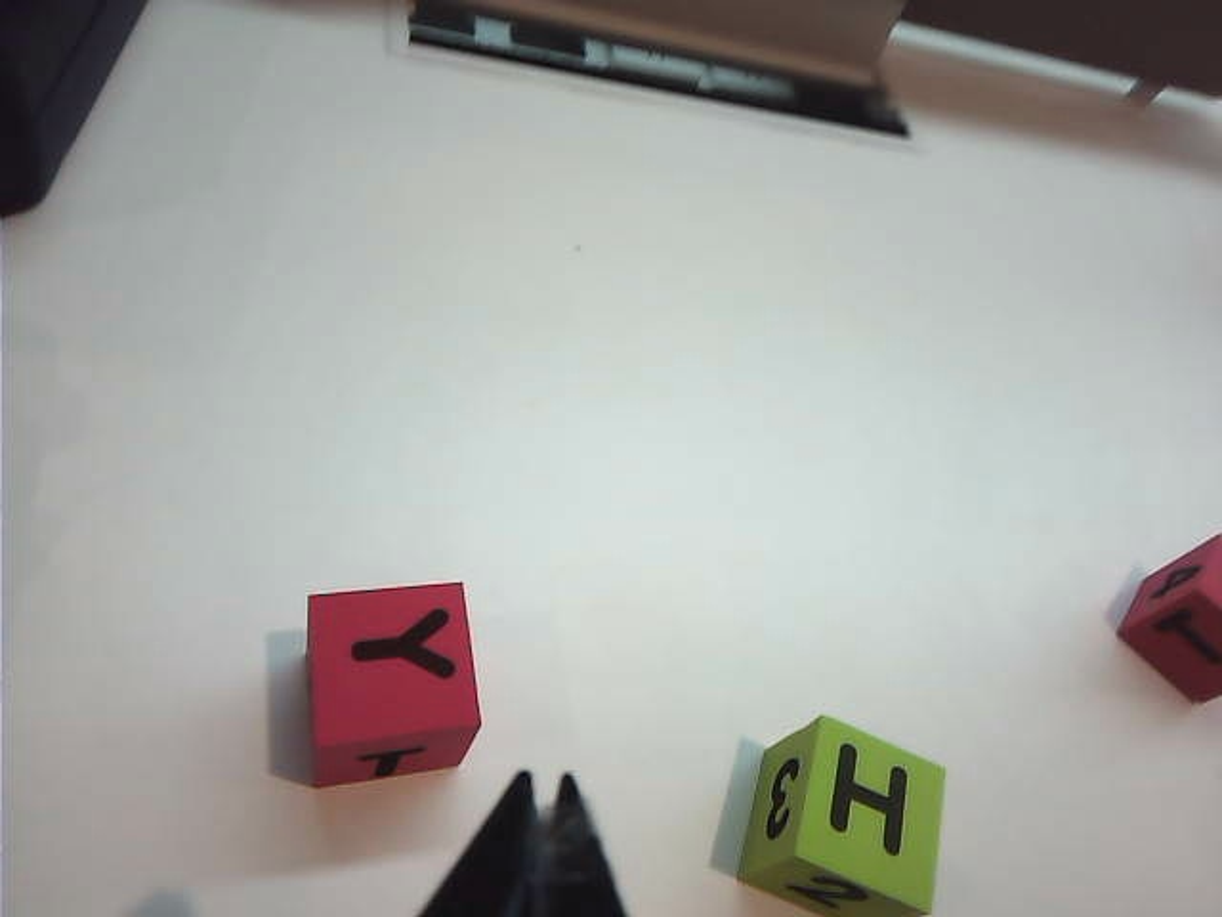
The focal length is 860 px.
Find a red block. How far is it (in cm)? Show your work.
Position in the image: (392, 667)
Opposite edges: (383, 589), (399, 772)
Apparent size = sqrt((399 - 383)^2 + (772 - 589)^2) = 184 px
Real size: about 6.2 cm
Distance from the camera = focal length * real size / apparent size = 860 * 6.2 / 184 = 29.0 cm
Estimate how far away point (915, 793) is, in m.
0.308
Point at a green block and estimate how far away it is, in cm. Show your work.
Position in the image: (846, 812)
Opposite edges: (755, 800), (939, 838)
Apparent size = sqrt((939 - 755)^2 + (838 - 800)^2) = 188 px
Real size: about 6.6 cm
Distance from the camera = focal length * real size / apparent size = 860 * 6.6 / 188 = 30.2 cm
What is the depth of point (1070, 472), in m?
0.503
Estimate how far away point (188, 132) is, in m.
0.448
